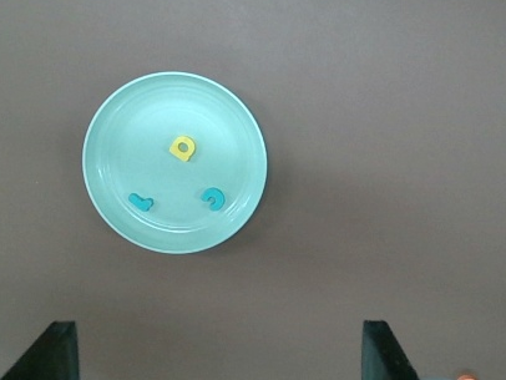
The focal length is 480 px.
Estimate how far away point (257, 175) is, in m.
0.523
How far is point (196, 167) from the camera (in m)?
0.535
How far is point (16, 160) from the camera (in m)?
0.539
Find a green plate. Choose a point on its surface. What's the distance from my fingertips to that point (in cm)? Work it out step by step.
Where the fingertips would meet: at (221, 331), depth ≈ 16.4 cm
Green plate: at (175, 155), depth ≈ 53.1 cm
Forward = object depth − fingertip depth = 53.1 − 16.4 = 36.7 cm
Right of the fingertips ≈ -7.4 cm
Down from the fingertips ≈ -5.5 cm
Total distance = √(forward² + right² + down²) = √(36.7² + (-7.4)² + (-5.5)²) = 37.8 cm
